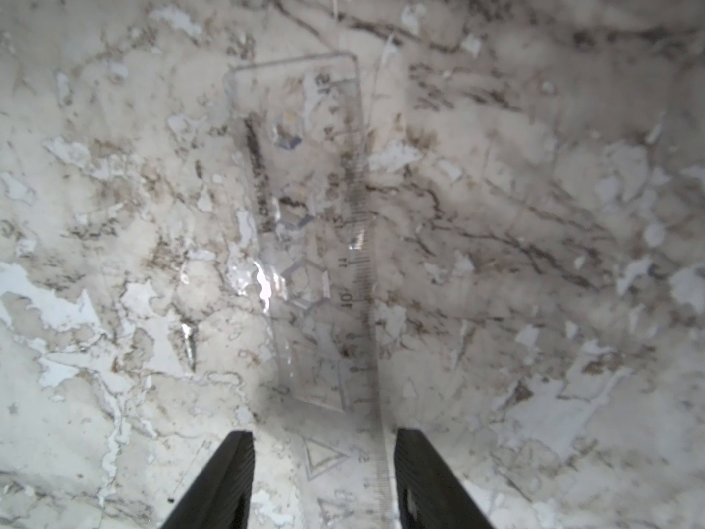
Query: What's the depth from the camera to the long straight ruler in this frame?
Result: 0.080 meters
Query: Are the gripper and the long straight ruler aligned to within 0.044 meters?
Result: no
